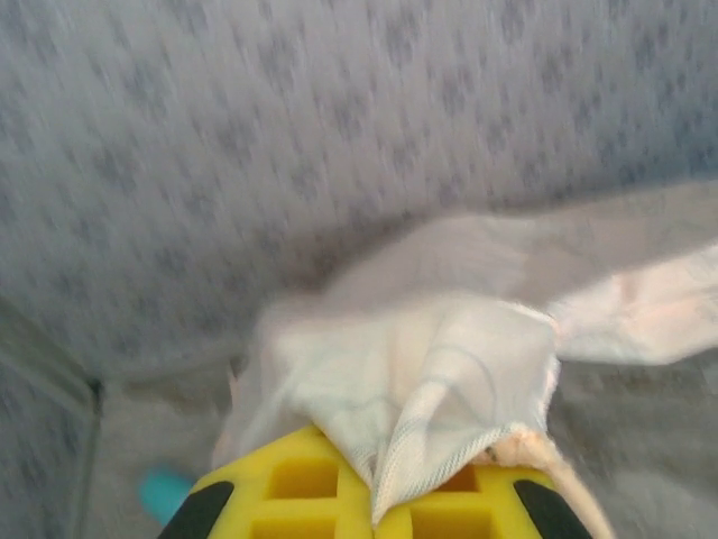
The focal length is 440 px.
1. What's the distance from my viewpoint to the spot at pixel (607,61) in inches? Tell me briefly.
It's roughly 18.9 inches from the lens.
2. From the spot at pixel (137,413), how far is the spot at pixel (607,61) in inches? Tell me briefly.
Around 27.9 inches, point to point.
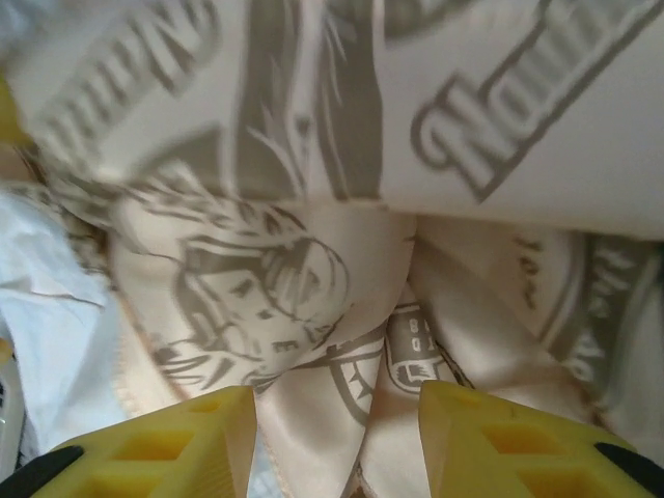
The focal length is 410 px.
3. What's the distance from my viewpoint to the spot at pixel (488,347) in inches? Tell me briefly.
It's roughly 4.5 inches from the lens.
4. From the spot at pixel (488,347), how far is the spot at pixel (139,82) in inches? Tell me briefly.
Around 4.2 inches, point to point.
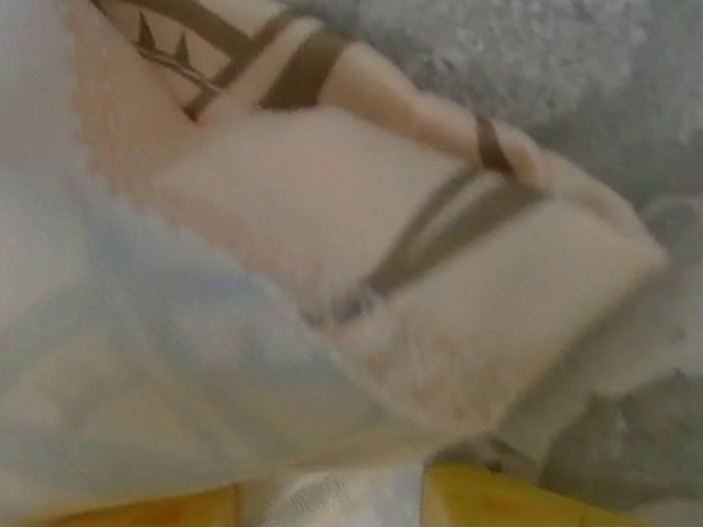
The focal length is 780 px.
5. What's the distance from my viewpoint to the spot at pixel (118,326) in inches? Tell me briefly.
It's roughly 2.7 inches from the lens.
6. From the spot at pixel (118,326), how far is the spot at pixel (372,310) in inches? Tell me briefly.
Around 0.9 inches, point to point.
